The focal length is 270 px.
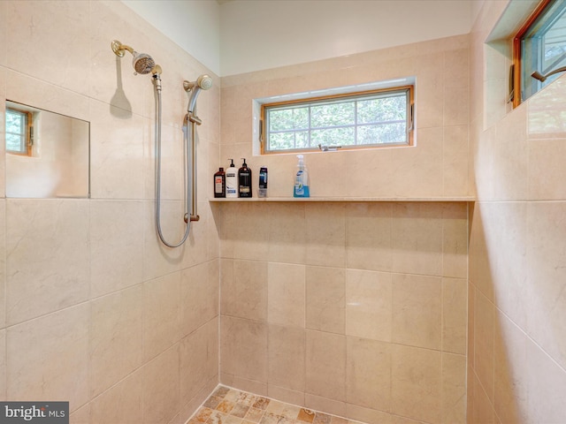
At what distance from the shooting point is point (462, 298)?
142 cm

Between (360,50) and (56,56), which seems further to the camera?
(360,50)

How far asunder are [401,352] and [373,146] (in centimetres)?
120

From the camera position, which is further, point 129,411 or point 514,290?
point 129,411

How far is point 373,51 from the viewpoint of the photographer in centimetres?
152

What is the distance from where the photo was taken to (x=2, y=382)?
2.65ft

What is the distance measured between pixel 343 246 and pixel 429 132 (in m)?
0.79

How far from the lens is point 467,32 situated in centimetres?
138

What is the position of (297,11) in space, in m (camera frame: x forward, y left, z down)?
(1.66, -0.09, -1.26)

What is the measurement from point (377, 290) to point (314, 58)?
144 centimetres

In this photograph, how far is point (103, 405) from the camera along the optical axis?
110 cm

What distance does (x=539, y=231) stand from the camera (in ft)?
2.50

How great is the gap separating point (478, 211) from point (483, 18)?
0.87 m

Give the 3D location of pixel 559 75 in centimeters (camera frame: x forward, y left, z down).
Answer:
(75, -78, -38)

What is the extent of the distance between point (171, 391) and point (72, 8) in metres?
1.81

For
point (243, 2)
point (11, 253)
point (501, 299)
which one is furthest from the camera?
point (243, 2)

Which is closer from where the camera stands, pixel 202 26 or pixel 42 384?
pixel 42 384

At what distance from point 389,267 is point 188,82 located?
61.3 inches

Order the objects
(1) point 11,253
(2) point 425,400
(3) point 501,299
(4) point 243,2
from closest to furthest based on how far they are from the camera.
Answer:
(1) point 11,253, (3) point 501,299, (2) point 425,400, (4) point 243,2

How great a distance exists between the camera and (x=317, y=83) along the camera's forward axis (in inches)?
64.1

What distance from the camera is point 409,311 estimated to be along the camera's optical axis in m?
1.49

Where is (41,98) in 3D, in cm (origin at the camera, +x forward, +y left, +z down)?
(90, 82, -38)

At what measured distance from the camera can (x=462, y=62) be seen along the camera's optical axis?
4.53ft
